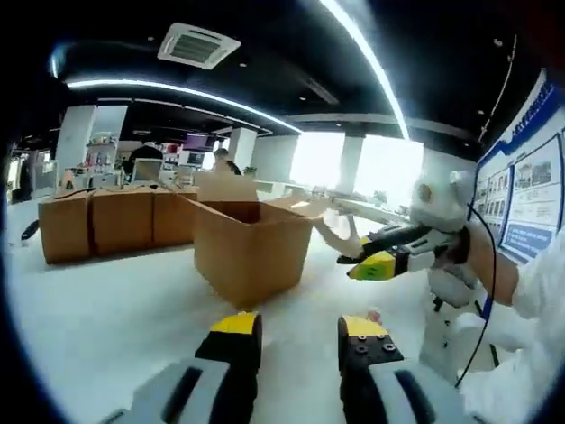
Looking at the open paper box located at column 253, row 248 and the point at column 306, row 276, what sits nearer the lens is the open paper box located at column 253, row 248.
A straight line from the point at column 309, row 95 to the open paper box located at column 253, row 248 would be 404 centimetres long.
Measured from the camera, the point at column 178, row 142 is 518 centimetres away.
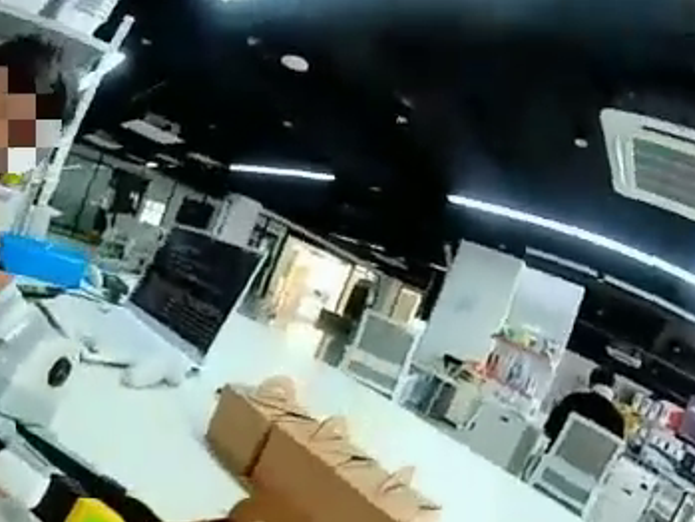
Looking at the point at column 273, row 214 and the point at column 218, row 413, what sits nearer the lens is the point at column 218, row 413.
A straight line from the laptop located at column 190, row 289 to the point at column 273, row 214 would be 477 centimetres long.
Measured from the camera, the laptop located at column 190, row 289 is 84 centimetres away.
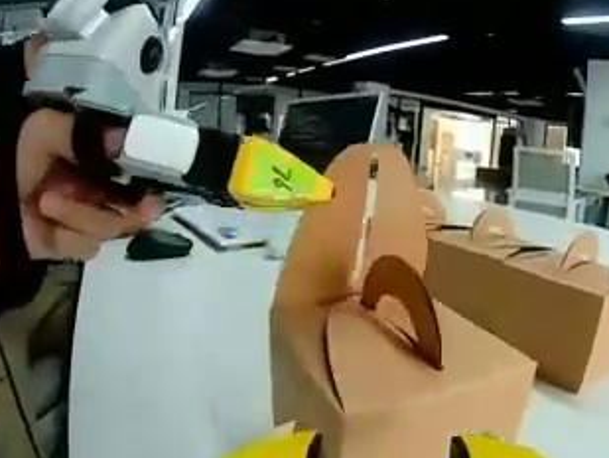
Looking at the brown paper box located at column 408, row 401 and the group located at column 537, row 295, what sits nearer the lens is the brown paper box.
A straight line from the brown paper box located at column 408, row 401 to the group located at column 537, row 295 would be 20 centimetres long.
Measured from the camera, the point at column 535, row 346 is 28 centimetres away.
